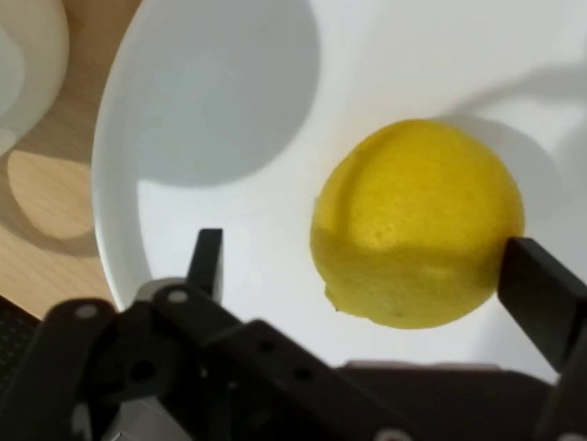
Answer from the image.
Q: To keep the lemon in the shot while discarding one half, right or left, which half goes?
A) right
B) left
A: B
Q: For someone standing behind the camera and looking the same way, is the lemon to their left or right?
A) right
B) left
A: A
